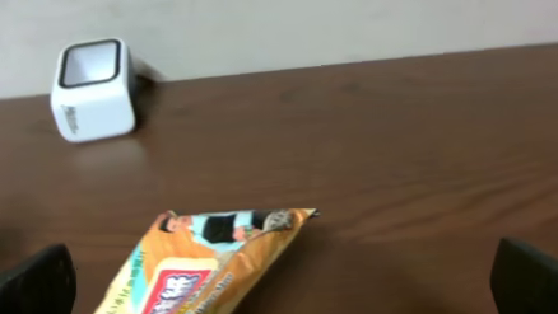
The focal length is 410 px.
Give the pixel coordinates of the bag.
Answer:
[196,277]

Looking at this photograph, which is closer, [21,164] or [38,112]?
[21,164]

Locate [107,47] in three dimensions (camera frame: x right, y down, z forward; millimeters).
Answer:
(-215, -138, 508)

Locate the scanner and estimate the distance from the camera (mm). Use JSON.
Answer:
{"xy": [92, 90], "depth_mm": 455}

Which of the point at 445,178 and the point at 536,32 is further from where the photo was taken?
the point at 536,32

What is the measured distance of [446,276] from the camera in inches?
11.12

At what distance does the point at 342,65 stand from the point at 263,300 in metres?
0.401

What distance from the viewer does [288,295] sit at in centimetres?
28.4

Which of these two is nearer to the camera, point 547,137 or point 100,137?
point 547,137

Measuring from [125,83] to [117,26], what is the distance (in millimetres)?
143

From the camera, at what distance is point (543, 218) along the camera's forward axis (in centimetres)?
31.6

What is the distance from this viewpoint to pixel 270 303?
28.1 cm

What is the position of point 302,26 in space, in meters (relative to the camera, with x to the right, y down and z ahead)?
(0.033, -0.183, 0.565)

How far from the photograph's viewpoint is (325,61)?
1.955 ft

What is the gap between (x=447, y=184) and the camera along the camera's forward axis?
357 mm

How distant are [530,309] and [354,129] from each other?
0.370 metres

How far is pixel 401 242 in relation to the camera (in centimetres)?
31.2

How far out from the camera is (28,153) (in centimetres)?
48.2

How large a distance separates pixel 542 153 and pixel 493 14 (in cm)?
27.0
